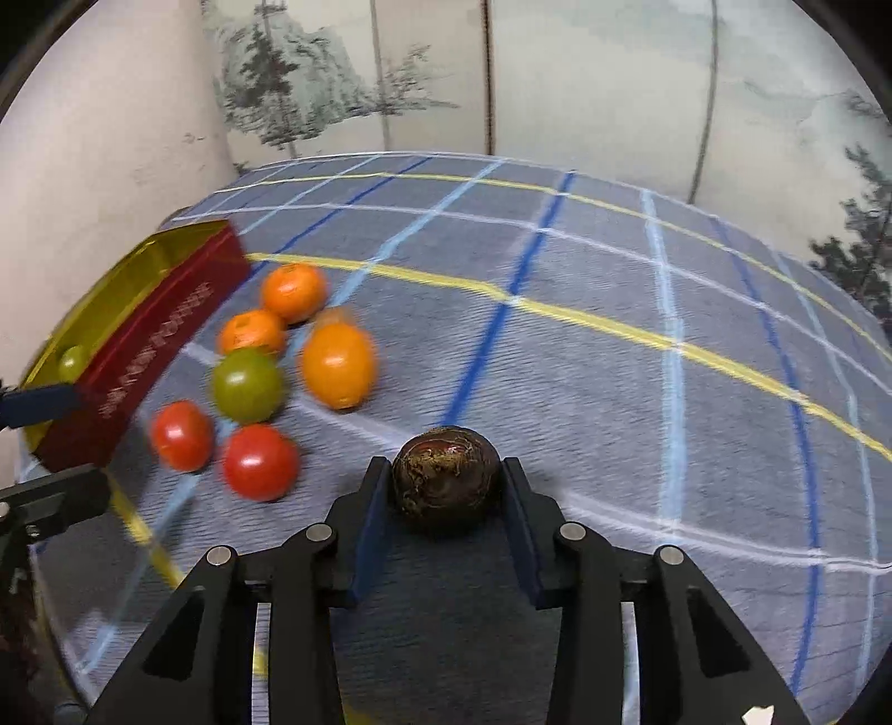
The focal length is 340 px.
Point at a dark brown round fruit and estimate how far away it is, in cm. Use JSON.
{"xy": [447, 469], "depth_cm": 10.2}
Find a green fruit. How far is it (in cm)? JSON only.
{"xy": [249, 383], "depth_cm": 12.9}
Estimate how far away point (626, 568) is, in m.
0.065
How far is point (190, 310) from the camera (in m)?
0.193
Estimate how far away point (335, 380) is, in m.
0.136
